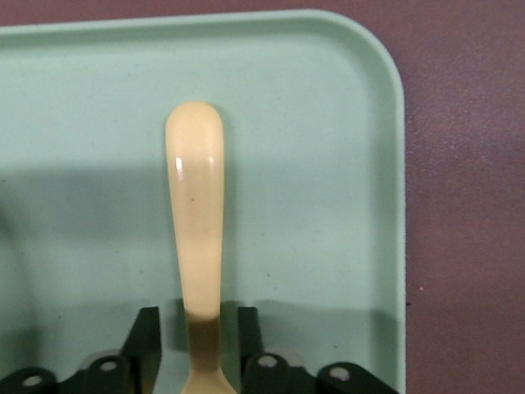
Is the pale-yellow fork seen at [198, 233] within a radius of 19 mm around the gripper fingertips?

no

